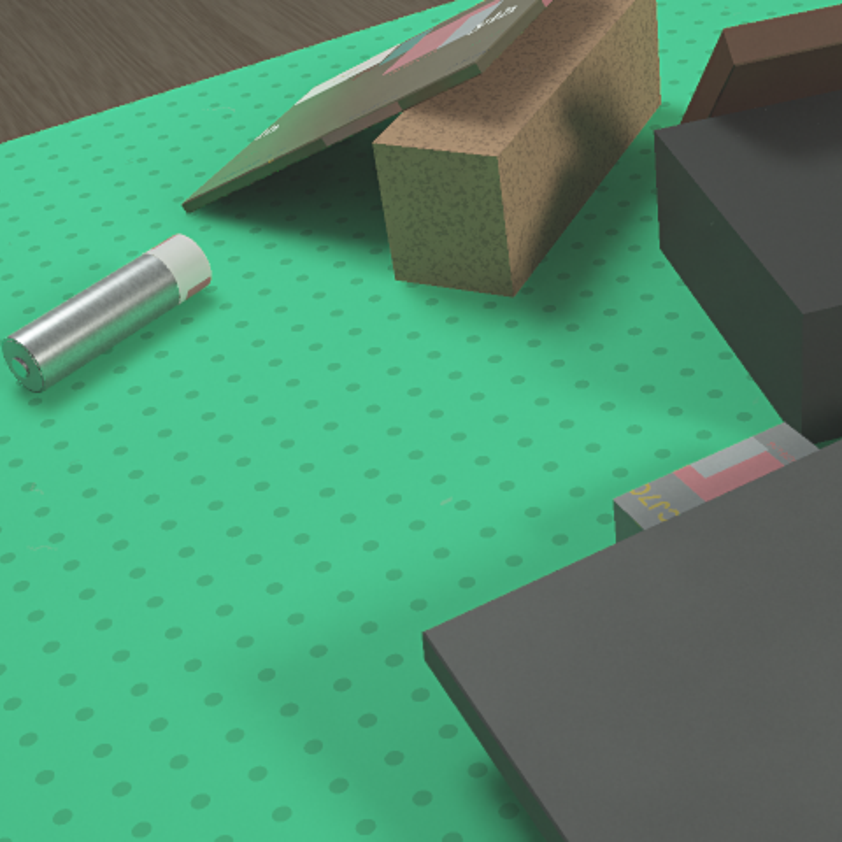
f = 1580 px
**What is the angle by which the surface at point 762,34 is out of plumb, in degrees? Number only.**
49

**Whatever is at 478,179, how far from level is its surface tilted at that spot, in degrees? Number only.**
90

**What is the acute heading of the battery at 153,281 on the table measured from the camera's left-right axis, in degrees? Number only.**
50

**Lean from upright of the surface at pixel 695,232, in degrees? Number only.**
0

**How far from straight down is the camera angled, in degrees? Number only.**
54

